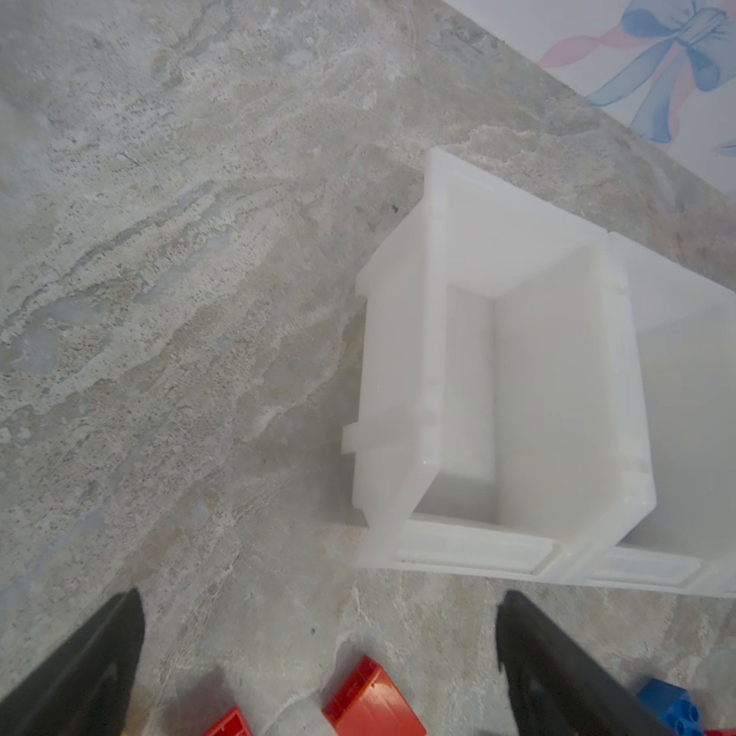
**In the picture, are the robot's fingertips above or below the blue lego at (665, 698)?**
The robot's fingertips appear above the blue lego at (665, 698) in the picture.

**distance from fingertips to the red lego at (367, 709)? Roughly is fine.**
Around 13 centimeters, I'd say.

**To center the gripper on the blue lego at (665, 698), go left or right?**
Right, as far as I can tell.

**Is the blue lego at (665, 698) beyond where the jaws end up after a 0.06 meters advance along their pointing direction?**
Yes.

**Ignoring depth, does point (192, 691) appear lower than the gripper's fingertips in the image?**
Yes.

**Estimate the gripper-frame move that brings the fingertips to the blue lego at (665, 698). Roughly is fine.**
It's 22 centimeters to the right, 19 centimeters down and 8 centimeters forward.

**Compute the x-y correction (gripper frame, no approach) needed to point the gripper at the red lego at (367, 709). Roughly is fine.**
The sideways and vertical offset from the gripper's axis to the red lego at (367, 709) is 2 centimeters to the right and 12 centimeters down.

